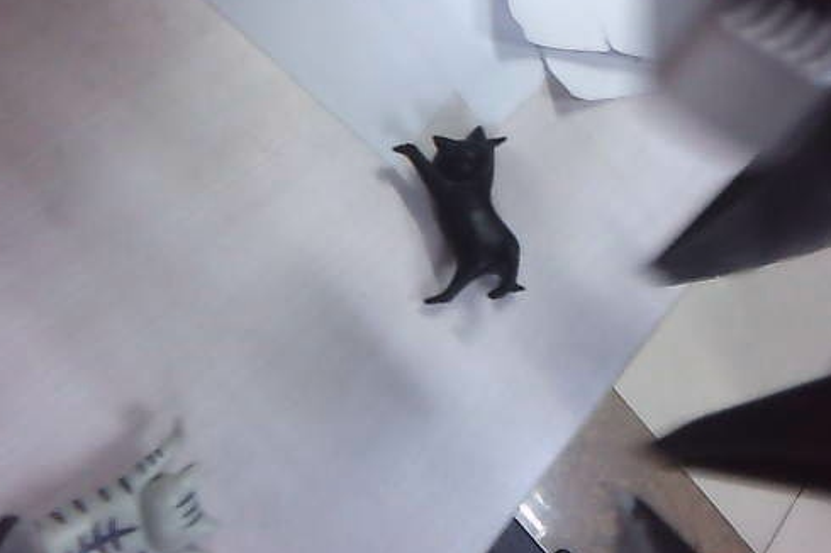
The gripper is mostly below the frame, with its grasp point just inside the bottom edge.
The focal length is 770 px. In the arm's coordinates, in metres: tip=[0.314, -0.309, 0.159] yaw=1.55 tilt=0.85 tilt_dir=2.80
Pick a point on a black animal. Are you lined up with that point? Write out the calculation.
Black animal: at (457, 177)
Going straight down, the gripper lands at: (199, 483)
Offset right in the image ≈ 0.073 m
Offset up in the image ≈ 0.096 m
Image right, in the arm's axes = (cos(yaw), sin(yaw)) = (cos(1.55), sin(1.55)) = (0.021, 1.000)
Image up, in the arm's axes = (-sin(yaw), cos(yaw)) = (-1.000, 0.021)
Move = offset right × image right + offset up × image up = 0.073 × (0.021, 1.000) + 0.096 × (-1.000, 0.021) = (-0.094, 0.075) m
New position = tip + move = (0.314, -0.309) + (-0.094, 0.075) = (0.220, -0.234) m
Length of the move = √((-0.094)² + 0.075²) = 0.120 m
Lined up (within 0.02 m)? 0.120 ≥ 0.02, so no
